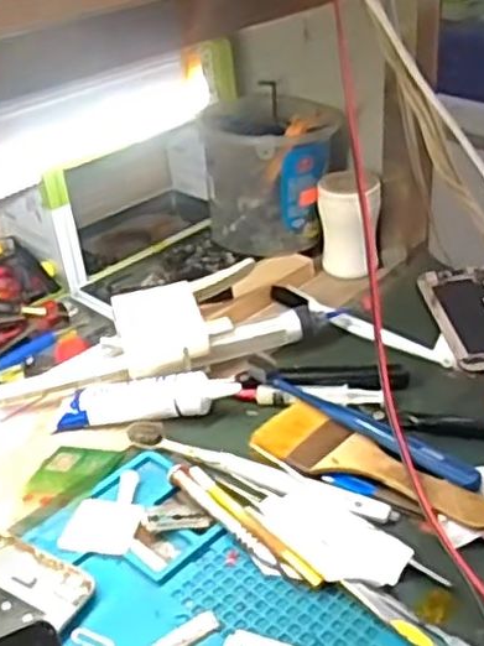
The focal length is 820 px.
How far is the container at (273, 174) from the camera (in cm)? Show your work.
Edge pixels: (266, 93), (266, 257)
Actual size ≈ 15.0 cm
Size in pixels = 257 - 93 = 164 px
Distance = focal length * actual size / size in pixels = 820 * 15.0 / 164 = 75.0 cm
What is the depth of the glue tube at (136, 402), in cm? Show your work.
Edge pixels: (58, 409), (241, 388)
Actual size ≈ 13.0 cm
Size in pixels = sqrt((241 - 58)^2 + (409 - 388)^2) = 184 px
Distance = focal length * actual size / size in pixels = 820 * 13.0 / 184 = 57.9 cm
